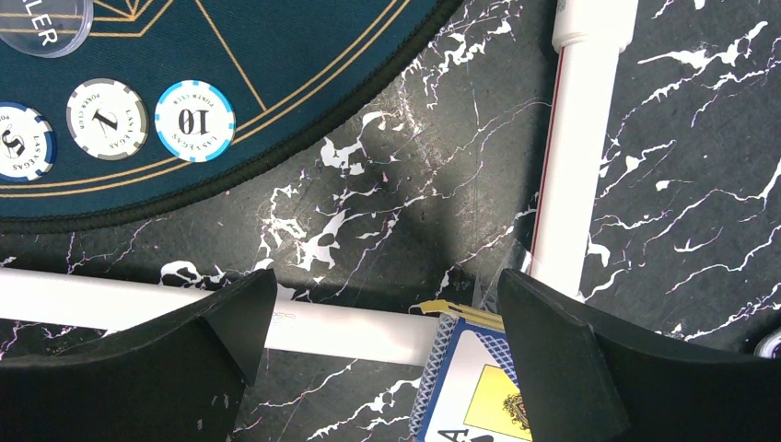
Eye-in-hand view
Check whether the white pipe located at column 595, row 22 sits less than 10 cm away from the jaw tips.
no
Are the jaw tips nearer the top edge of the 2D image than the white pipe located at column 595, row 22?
no
